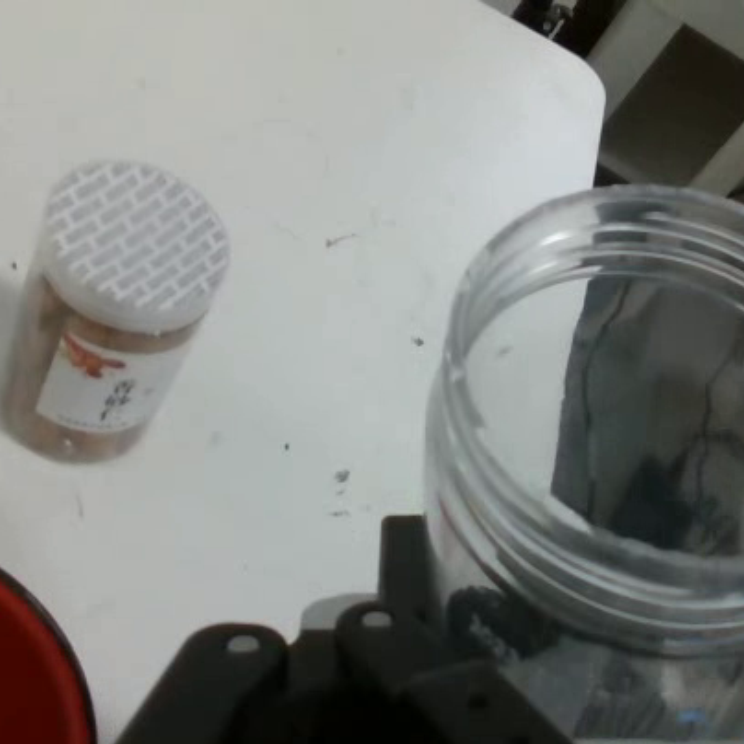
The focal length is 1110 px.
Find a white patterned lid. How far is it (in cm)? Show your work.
Location: (135, 244)
Edge pixels: (45, 217), (221, 276)
Span in the image = sqrt((221 - 45)^2 + (276 - 217)^2) = 186 px
Real span: about 6.1 cm
Distance = focal length * real span / span in the image = 1110 * 6.1 / 186 = 36.4 cm
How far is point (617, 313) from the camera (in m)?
0.193
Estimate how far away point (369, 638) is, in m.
0.140
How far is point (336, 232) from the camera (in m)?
0.589
